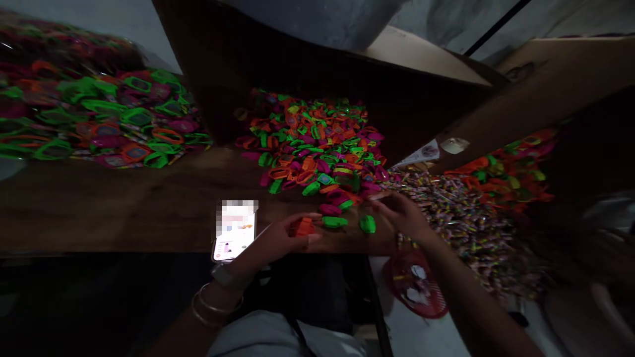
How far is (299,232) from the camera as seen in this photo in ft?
0.858

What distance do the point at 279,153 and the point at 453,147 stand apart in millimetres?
572

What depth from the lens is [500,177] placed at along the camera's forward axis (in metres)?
0.546

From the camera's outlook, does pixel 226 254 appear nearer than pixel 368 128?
Yes

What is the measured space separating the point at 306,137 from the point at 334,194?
29.4cm

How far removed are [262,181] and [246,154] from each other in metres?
0.134

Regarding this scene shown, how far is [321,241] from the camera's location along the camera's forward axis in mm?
366

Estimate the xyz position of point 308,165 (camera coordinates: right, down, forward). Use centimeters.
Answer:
(-1.1, -5.1, 42.6)

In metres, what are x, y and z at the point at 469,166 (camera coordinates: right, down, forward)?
(0.567, -0.062, 0.560)

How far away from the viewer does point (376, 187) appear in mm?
495

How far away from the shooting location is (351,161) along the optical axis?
521mm

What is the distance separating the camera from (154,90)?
40.5 centimetres

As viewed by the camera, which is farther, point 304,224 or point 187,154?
point 187,154

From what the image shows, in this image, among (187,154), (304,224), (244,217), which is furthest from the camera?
(187,154)

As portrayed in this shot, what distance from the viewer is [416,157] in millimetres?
556

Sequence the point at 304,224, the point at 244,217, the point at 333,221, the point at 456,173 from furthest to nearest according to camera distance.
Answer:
the point at 456,173
the point at 333,221
the point at 244,217
the point at 304,224

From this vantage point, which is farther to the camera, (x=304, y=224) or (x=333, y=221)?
(x=333, y=221)

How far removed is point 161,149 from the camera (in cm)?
36.0

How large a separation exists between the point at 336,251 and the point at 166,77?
75.2 centimetres

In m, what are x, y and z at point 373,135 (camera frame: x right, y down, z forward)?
(0.226, -0.214, 0.579)

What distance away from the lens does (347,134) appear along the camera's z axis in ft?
1.814

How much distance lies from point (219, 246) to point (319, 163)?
0.349 meters

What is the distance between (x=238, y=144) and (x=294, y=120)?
0.212 m
